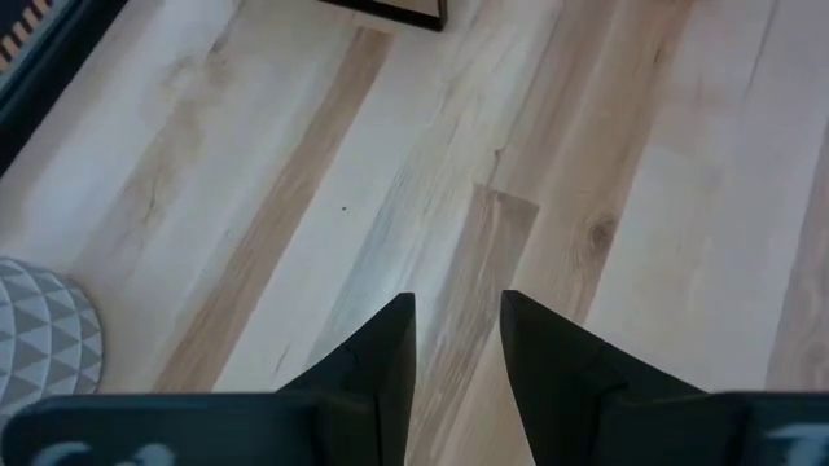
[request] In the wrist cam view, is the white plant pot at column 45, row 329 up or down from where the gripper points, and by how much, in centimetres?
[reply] down by 6.5
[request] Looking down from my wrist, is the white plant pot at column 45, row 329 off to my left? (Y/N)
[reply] Y.
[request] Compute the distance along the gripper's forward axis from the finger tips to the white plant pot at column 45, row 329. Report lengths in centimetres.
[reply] 9.1
